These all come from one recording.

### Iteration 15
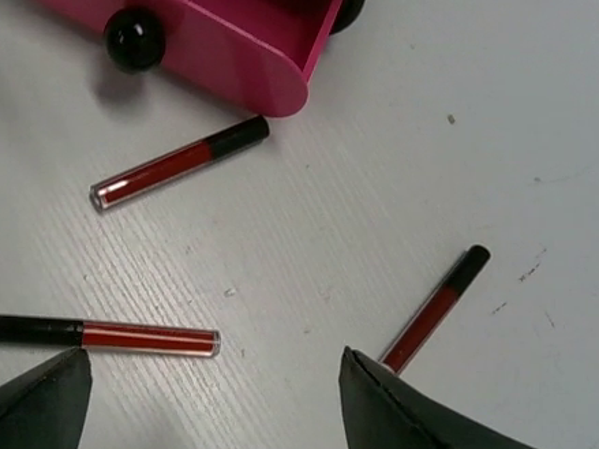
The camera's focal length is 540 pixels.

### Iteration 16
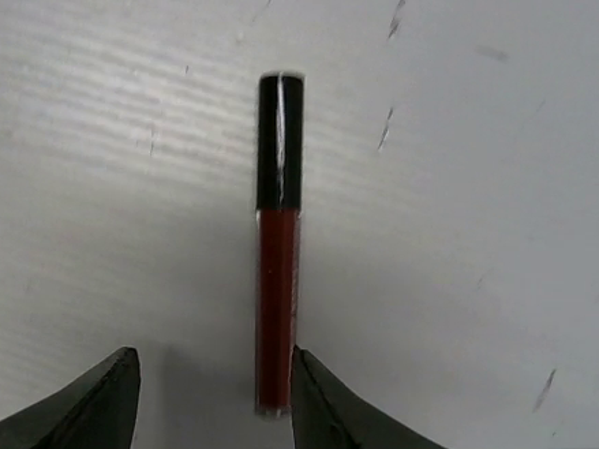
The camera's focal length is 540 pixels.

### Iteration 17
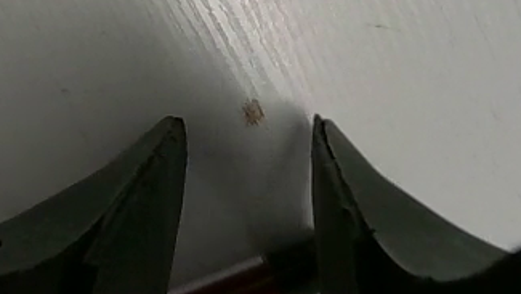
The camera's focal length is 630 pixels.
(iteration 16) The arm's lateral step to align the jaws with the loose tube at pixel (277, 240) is 18 millimetres right.
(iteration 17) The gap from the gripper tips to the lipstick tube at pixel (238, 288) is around 40 millimetres.
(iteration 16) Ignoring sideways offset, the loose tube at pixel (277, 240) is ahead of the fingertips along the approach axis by 35 millimetres.
